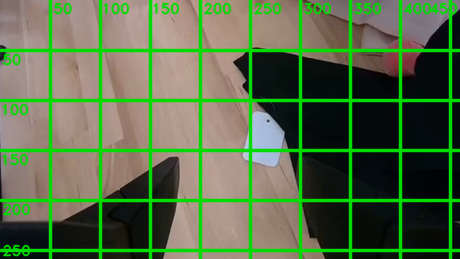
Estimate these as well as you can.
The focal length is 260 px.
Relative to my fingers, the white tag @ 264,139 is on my right.
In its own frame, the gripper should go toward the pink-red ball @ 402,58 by 148 mm right and 30 mm up.
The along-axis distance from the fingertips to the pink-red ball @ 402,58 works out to 133 mm.
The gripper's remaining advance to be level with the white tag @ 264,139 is 145 mm.
